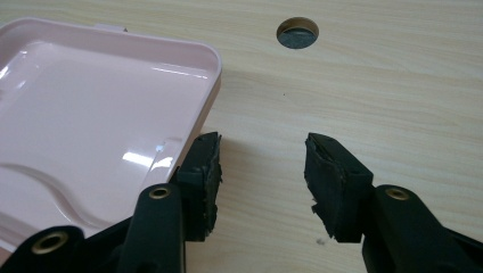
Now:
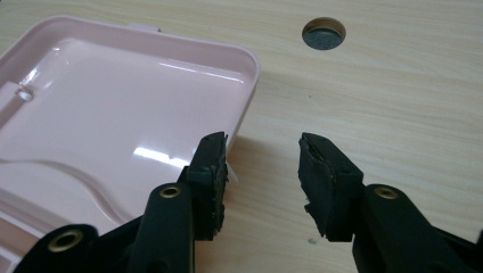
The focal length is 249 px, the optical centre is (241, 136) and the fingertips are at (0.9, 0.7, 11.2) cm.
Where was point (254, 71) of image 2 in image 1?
[216, 66]
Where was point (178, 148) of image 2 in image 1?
[144, 146]
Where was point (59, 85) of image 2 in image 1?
[30, 89]
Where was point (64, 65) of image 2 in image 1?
[34, 69]
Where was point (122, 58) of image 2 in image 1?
[90, 59]
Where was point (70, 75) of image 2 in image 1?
[38, 77]
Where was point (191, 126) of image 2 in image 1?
[158, 124]
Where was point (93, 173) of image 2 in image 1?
[60, 174]
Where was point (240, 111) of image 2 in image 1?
[203, 107]
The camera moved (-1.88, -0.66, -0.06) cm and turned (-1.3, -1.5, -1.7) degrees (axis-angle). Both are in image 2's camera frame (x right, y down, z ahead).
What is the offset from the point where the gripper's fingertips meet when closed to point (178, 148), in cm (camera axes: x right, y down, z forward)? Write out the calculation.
In image 1: (144, 146)
Lens distortion: small
Corrected for the turn = (144, 146) rotated by (1.3, 1.5, 1.7) degrees = (151, 138)
Parallax in x = 151 − 178 = -27 px
Pixels from centre = 151 − 241 = -90 px
Depth = (focal length × move right − pixels from centre × move ahead) ÷ parallax = (249 × (-1.88) − (-90) × (-0.06)) ÷ (-27) = (-468.12 − 5.4) ÷ (-27) = -473.52 ÷ (-27) = 17.5 cm
Right of the camera = (x − centre x) × depth ÷ focal length = (178 − 241) × 17.5 ÷ 249 = -4.4 cm
Down from the camera = (y − centre y) × depth ÷ focal length = (148 − 136) × 17.5 ÷ 249 = 0.8 cm
From the fingertips = (right, down, depth) − fingertips = (-4.4, 0.8, 17.5) − (0.9, 0.7, 11.2) = (-5.3, 0.1, 6.3) cm
Would closing now pinch that exact spot? no
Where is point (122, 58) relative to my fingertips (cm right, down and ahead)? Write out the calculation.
In image 1: (90, 59)
Lens distortion: small
Corrected for the turn = (90, 59) rotated by (1.3, 1.5, 1.7) degrees = (100, 50)
Parallax in x = 100 − 122 = -22 px
Pixels from centre = 100 − 241 = -141 px
Depth = (focal length × move right − pixels from centre × move ahead) ÷ parallax = (249 × (-1.88) − (-141) × (-0.06)) ÷ (-22) = (-468.12 − 8.46) ÷ (-22) = -476.58 ÷ (-22) = 21.7 cm
Right of the camera = (x − centre x) × depth ÷ focal length = (122 − 241) × 21.7 ÷ 249 = -10.4 cm
Down from the camera = (y − centre y) × depth ÷ focal length = (58 − 136) × 21.7 ÷ 249 = -6.8 cm
From the fingertips = (right, down, depth) − fingertips = (-10.4, -6.8, 21.7) − (0.9, 0.7, 11.2) = (-11.3, -7.5, 10.5) cm
Would closing now pinch that exact spot? no
